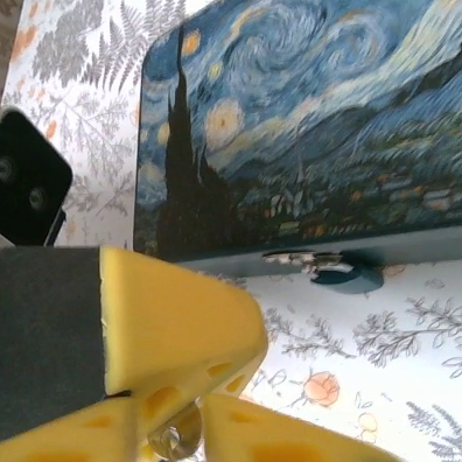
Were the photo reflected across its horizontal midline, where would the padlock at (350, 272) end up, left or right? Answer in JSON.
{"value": "right"}

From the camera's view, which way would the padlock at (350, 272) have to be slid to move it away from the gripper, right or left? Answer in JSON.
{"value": "right"}

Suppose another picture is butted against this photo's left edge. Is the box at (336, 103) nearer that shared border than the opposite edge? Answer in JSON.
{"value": "no"}

